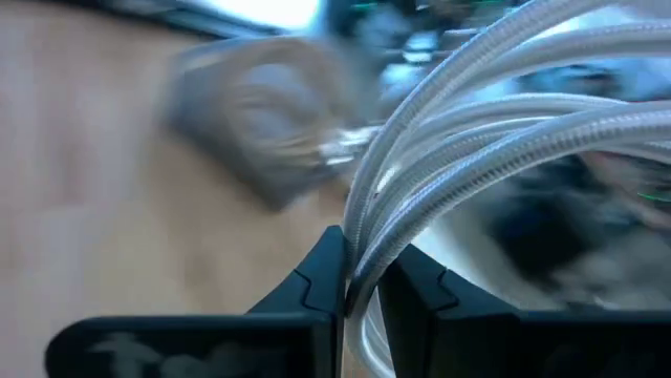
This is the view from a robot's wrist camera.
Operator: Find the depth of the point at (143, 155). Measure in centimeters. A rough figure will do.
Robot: The depth is 34 centimeters.
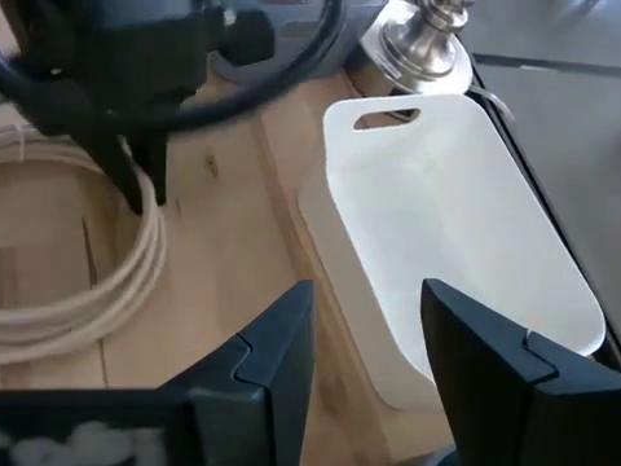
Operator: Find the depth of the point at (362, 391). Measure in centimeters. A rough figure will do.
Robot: The depth is 27 centimeters.
